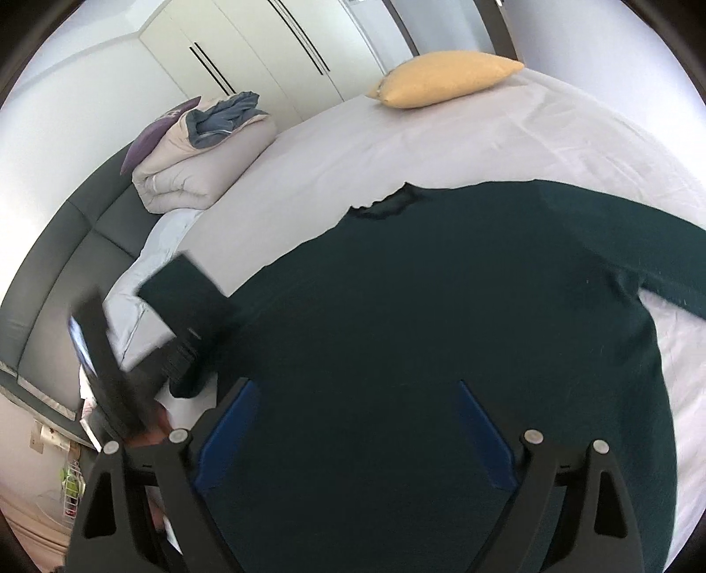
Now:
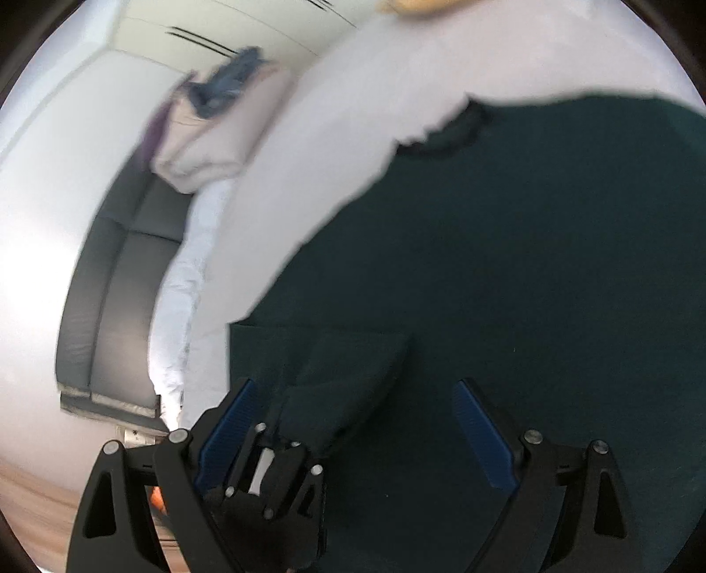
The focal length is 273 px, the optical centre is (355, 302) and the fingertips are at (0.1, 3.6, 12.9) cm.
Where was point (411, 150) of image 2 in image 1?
[358, 211]
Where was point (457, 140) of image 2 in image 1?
[391, 209]
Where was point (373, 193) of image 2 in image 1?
[326, 236]
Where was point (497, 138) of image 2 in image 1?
[419, 210]
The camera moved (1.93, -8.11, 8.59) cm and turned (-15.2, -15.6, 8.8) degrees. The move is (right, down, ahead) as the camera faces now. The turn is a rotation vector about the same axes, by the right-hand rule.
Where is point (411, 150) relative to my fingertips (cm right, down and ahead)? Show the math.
Same point in image 1: (358, 211)
Lens distortion: too large to triangulate
Depth ≈ 22.1 cm
Right of the camera ≈ 5.2 cm
Down from the camera ≈ -14.0 cm
Offset = (right, down, depth) - fingertips = (5.2, -14.0, 22.1) - (0.1, 3.6, 12.9) = (5.1, -17.6, 9.2) cm
Is that point where the fingertips would close? no
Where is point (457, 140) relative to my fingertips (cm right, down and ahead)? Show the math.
Same point in image 1: (391, 209)
Lens distortion: too large to triangulate
Depth ≈ 18.4 cm
Right of the camera ≈ 8.4 cm
Down from the camera ≈ -13.3 cm
Offset = (right, down, depth) - fingertips = (8.4, -13.3, 18.4) - (0.1, 3.6, 12.9) = (8.3, -16.9, 5.5) cm
Is that point where the fingertips would close? no
